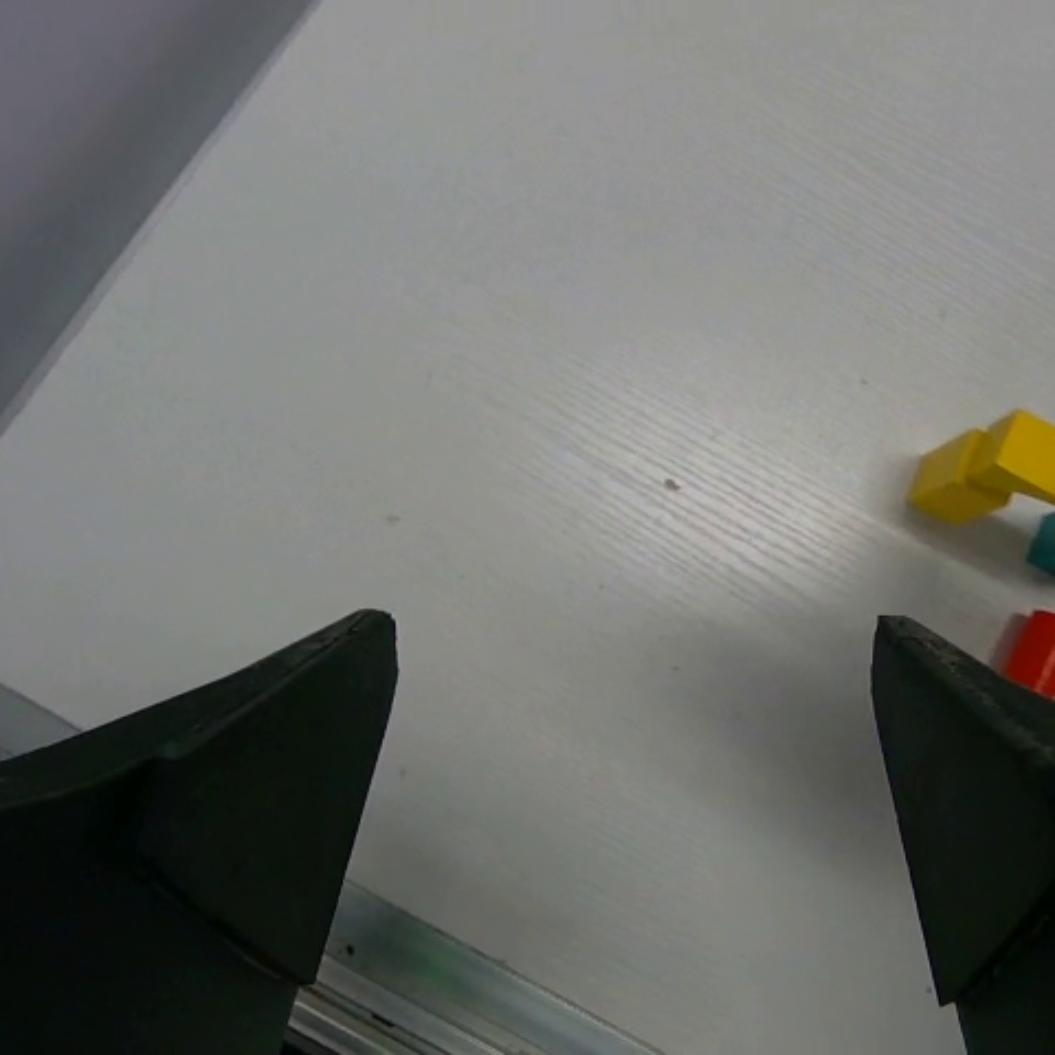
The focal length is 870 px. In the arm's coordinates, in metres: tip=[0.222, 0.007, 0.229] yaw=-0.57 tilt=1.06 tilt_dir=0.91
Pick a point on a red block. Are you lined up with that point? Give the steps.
Red block: at (1051, 638)
Where the gripper would land, going straight down: (570, 663)
Error right in the picture ≈ 0.203 m
Error up in the picture ≈ 0.009 m
Picture right, in the arm's axes = (cos(yaw), sin(yaw)) = (cos(-0.57), sin(-0.57)) = (0.842, -0.540)
Picture up, in the arm's axes = (-sin(yaw), cos(yaw)) = (0.540, 0.842)
Move = error right * picture right + error up * picture up = 0.203 * (0.842, -0.540) + 0.009 * (0.540, 0.842) = (0.176, -0.102) m
New position = tip + move = (0.222, 0.007) + (0.176, -0.102) = (0.398, -0.095) m
Length of the move = sqrt(0.176^2 + (-0.102)^2) = 0.203 m
Lined up (within 0.02 m)? 0.203 >= 0.02, so no
